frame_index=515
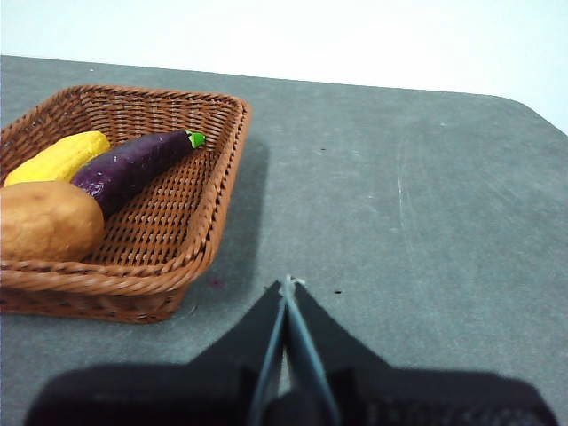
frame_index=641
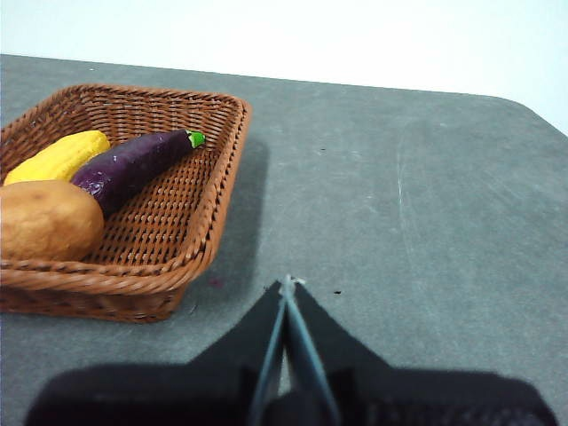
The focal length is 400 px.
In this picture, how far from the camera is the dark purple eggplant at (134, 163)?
331mm
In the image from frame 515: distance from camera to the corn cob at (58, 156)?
319mm
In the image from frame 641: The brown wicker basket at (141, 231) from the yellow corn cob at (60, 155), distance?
89mm
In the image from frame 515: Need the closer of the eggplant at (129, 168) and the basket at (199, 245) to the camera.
the basket
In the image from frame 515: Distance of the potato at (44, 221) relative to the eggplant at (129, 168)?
96mm
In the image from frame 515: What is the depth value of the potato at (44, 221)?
239mm
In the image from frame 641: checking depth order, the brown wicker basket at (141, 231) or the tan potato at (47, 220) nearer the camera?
the tan potato
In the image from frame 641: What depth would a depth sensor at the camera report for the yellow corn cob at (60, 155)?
319mm
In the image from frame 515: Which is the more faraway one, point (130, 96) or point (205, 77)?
point (205, 77)
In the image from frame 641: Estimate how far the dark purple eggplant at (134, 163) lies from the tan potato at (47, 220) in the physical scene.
103mm
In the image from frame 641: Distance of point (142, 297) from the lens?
221mm
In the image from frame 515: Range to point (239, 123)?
386mm
